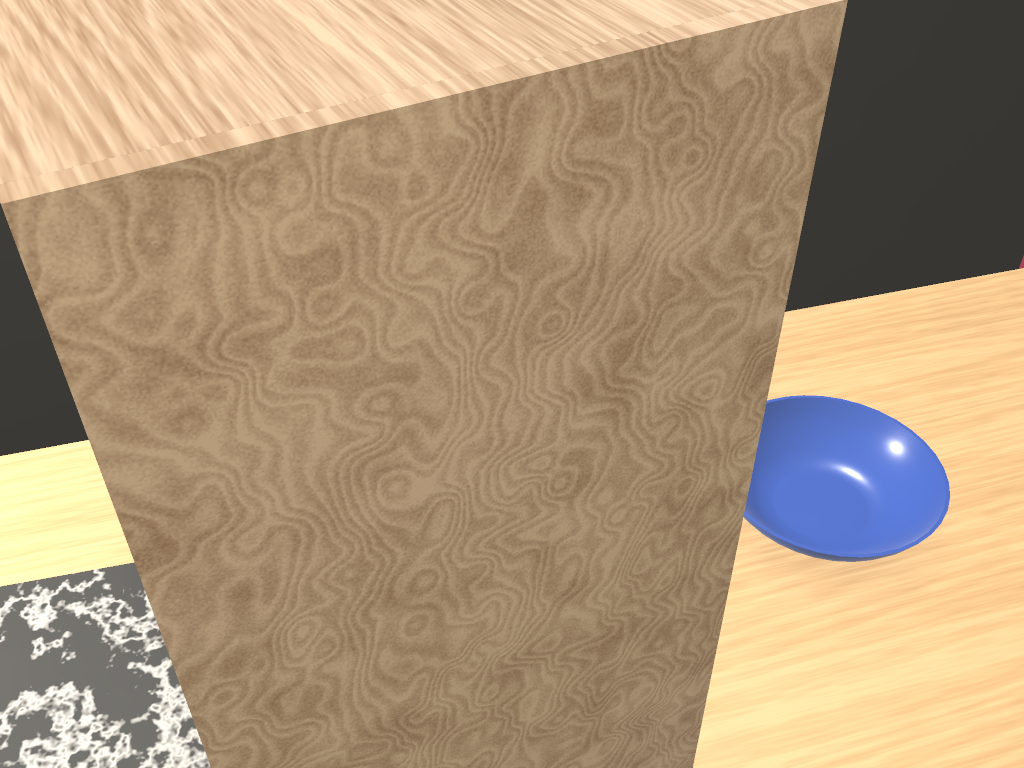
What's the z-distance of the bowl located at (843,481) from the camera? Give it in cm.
86.7 centimeters from the camera.
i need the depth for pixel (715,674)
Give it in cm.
It's roughly 72.8 centimeters from the lens.
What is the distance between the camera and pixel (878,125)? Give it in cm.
118.7 centimeters.
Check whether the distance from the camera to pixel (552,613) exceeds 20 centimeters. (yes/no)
Yes
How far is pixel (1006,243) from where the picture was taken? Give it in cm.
The camera is 136.8 centimeters from pixel (1006,243).
